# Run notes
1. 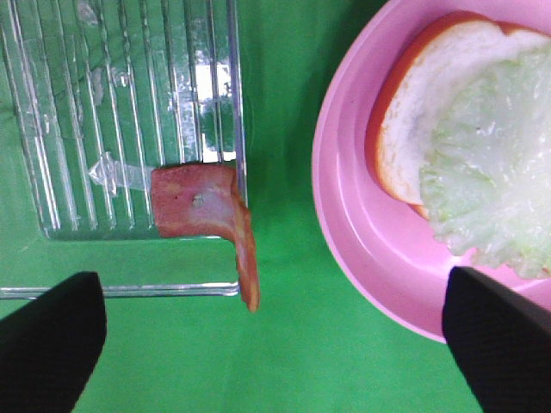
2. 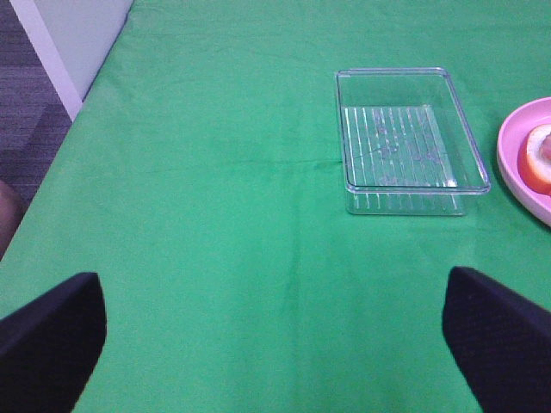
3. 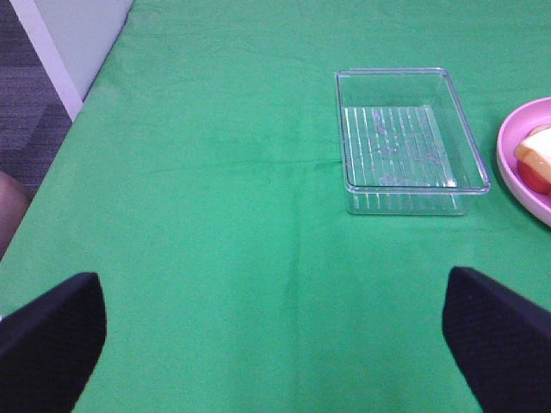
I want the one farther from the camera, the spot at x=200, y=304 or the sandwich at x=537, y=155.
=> The sandwich at x=537, y=155.
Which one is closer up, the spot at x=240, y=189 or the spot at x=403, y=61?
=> The spot at x=240, y=189.
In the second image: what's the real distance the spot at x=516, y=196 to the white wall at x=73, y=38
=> 55.7cm.
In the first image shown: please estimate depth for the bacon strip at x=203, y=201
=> 24.0cm.
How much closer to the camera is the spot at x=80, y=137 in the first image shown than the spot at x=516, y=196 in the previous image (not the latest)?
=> 20.2cm.
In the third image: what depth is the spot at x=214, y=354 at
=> 35.4cm.
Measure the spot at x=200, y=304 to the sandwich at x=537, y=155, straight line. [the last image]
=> 37.5cm.
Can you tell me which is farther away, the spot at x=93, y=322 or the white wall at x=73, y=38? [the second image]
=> The white wall at x=73, y=38.
